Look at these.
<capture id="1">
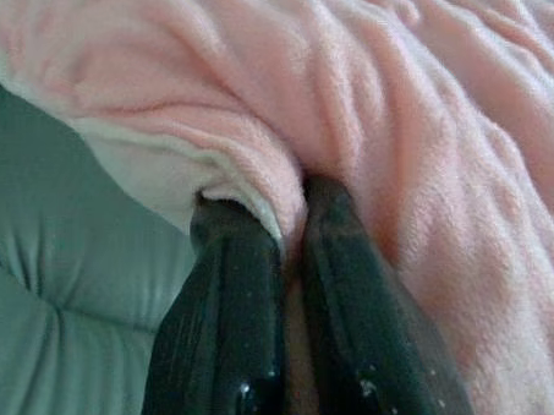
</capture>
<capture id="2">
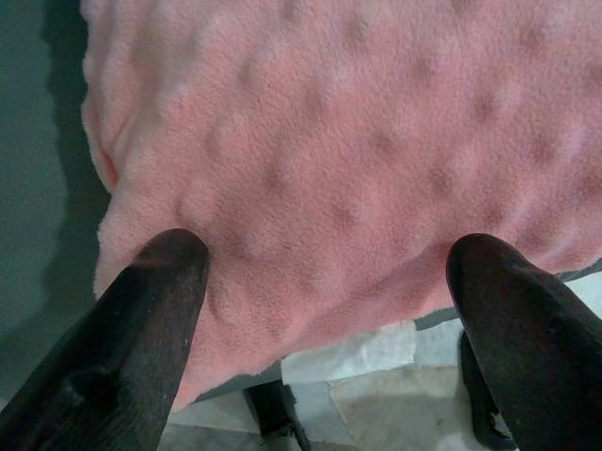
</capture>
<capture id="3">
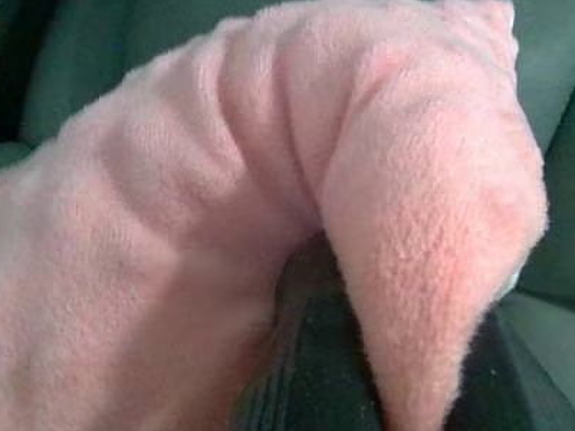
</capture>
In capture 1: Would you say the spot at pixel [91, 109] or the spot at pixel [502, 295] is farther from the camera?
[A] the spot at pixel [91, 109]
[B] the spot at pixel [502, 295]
A

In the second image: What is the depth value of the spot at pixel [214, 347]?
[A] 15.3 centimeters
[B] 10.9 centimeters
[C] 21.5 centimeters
B

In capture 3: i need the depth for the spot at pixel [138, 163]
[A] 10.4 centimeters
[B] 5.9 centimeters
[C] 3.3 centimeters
A

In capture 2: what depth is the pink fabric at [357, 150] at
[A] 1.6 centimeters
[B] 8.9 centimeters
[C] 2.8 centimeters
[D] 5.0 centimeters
B

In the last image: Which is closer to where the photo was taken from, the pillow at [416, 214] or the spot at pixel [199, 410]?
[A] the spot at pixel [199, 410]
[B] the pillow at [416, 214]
B

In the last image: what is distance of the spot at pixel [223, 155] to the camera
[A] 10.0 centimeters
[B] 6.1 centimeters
A

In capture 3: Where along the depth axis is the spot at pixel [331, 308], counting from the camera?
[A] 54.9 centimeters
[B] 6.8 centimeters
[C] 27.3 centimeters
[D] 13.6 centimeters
B

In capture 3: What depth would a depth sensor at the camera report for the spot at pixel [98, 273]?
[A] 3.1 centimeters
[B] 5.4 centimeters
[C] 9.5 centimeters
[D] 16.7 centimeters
C

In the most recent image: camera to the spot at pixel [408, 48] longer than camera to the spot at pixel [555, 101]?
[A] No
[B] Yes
A

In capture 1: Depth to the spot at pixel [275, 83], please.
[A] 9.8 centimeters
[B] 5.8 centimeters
A

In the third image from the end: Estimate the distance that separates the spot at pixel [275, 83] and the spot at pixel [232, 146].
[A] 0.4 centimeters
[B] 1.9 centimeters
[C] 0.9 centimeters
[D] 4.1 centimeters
B

